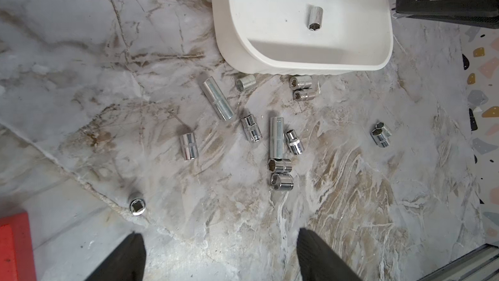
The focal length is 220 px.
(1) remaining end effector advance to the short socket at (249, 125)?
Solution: 6.2 inches.
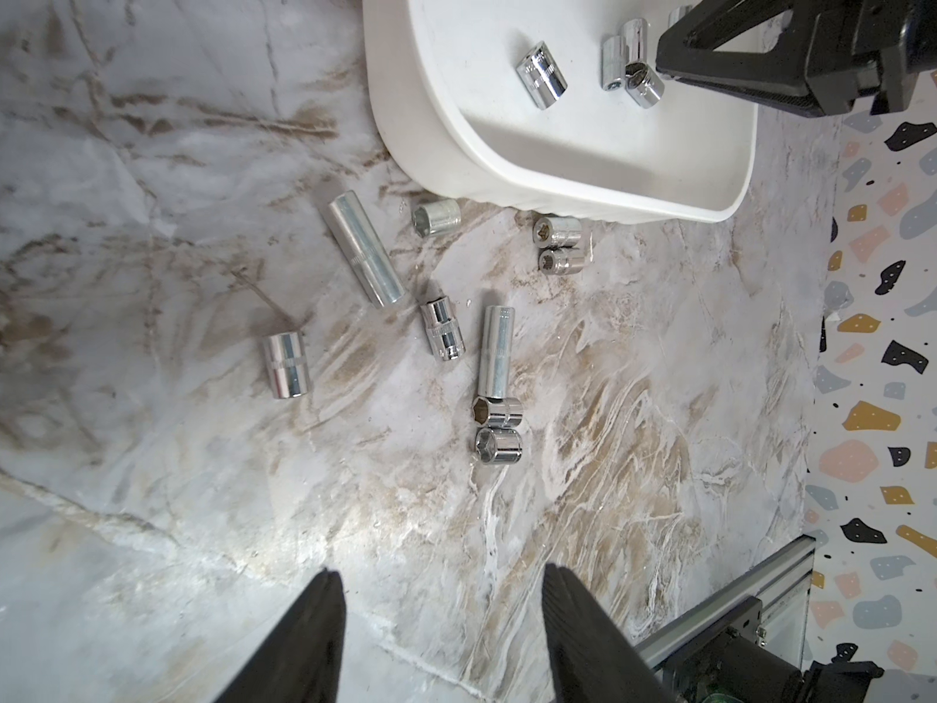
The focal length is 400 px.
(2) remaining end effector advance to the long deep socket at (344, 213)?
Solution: 4.4 inches.
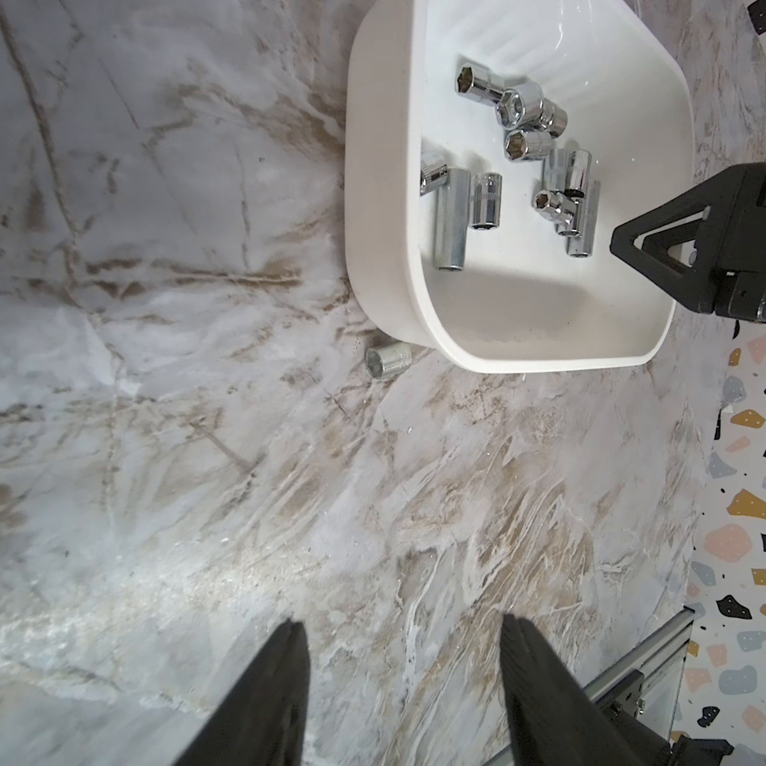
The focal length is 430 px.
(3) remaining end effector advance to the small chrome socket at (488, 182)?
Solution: 7.9 inches.
